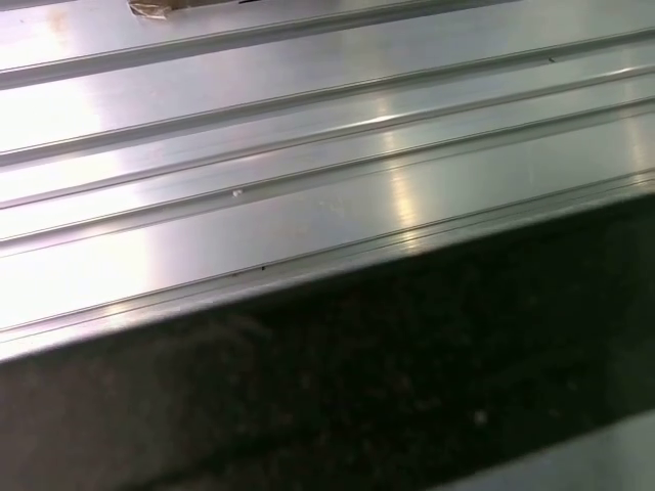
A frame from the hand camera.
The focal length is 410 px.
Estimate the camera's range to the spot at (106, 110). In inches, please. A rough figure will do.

The camera is 8 inches from the spot at (106, 110).

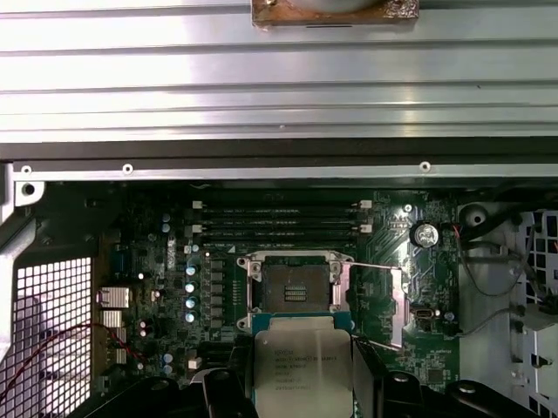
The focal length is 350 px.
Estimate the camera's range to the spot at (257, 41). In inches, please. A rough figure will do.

The camera is 13 inches from the spot at (257, 41).

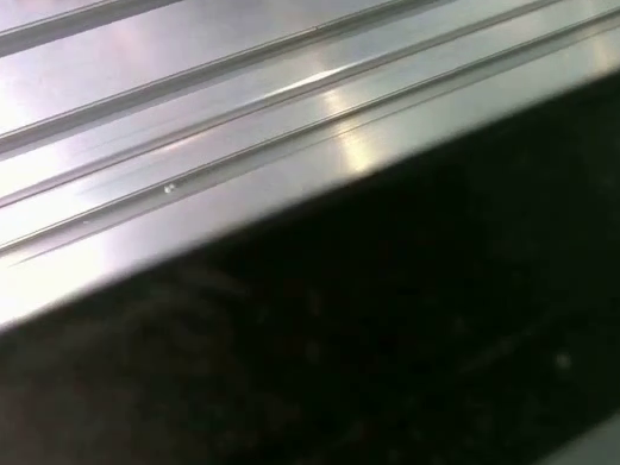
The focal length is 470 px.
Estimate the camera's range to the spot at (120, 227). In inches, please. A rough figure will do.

The camera is 7 inches from the spot at (120, 227).

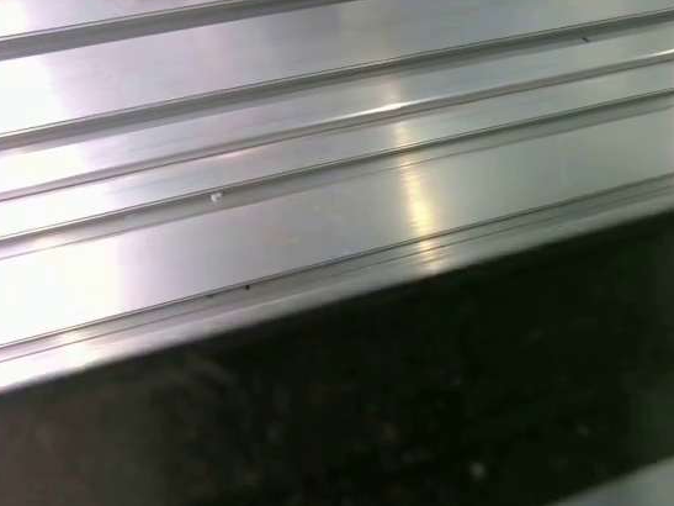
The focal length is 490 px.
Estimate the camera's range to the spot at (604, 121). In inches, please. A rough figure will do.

The camera is 9 inches from the spot at (604, 121).

